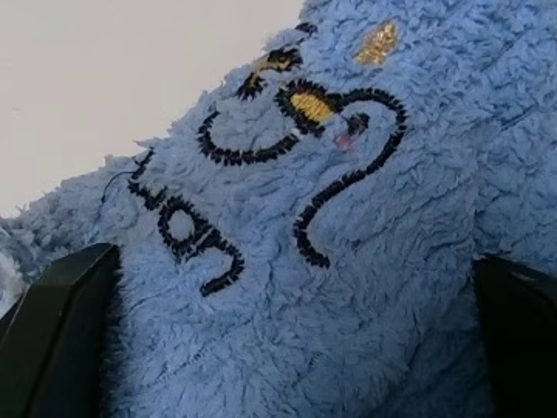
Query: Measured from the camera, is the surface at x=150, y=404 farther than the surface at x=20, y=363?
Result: yes
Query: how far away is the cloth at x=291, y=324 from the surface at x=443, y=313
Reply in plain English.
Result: Measured point to point, the surface at x=443, y=313 and the cloth at x=291, y=324 are 3 cm apart.
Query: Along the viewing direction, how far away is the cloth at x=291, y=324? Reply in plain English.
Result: The scene depth at the cloth at x=291, y=324 is 10 cm.
